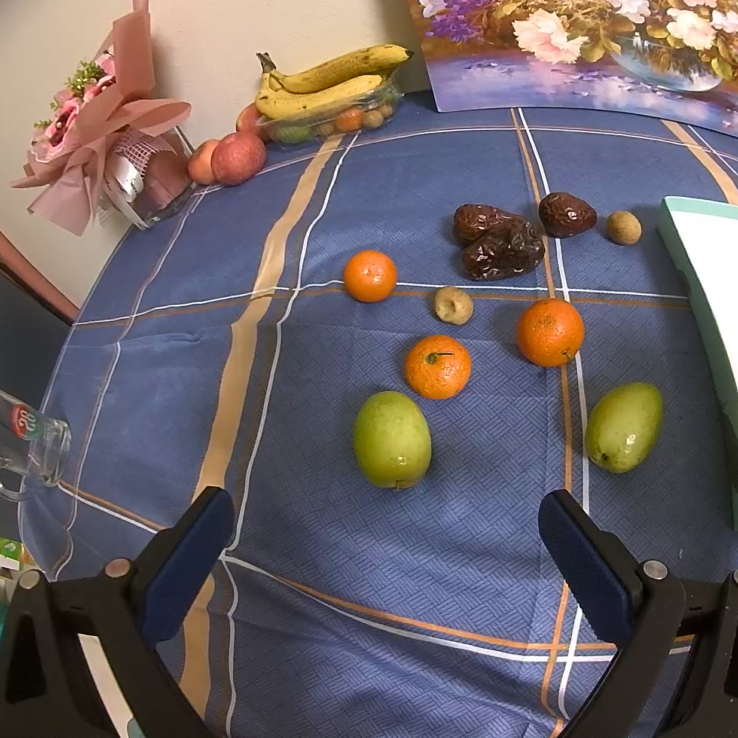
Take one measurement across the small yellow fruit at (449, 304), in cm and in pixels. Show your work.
True span ≈ 2.4 cm
Endpoints: (434, 300), (472, 310)
Span in pixels = sqrt((472 - 434)^2 + (310 - 300)^2) = 39 px
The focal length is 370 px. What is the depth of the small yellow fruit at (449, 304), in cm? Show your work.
Distance = focal length * true span / span in pixels = 370 * 2.4 / 39 = 22.8 cm
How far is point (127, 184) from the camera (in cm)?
32.6
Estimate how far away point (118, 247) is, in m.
0.475
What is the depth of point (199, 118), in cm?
44.5
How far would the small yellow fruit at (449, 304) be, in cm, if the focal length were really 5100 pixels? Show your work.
Distance = focal length * true span / span in pixels = 5100 * 2.4 / 39 = 313.8 cm
